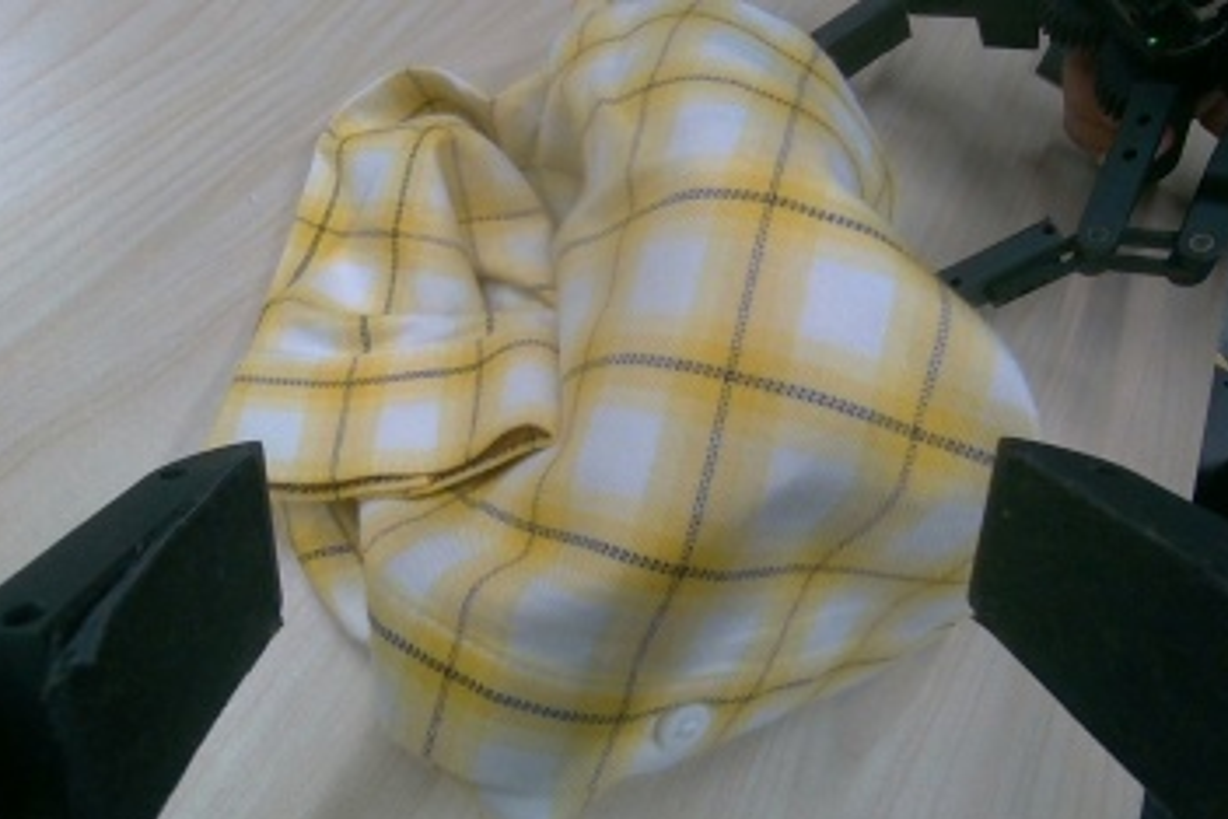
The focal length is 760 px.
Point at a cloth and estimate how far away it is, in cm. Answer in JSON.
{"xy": [631, 400], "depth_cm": 11.7}
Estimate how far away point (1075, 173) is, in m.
0.294
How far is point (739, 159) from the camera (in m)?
0.127
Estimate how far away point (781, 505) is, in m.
0.112
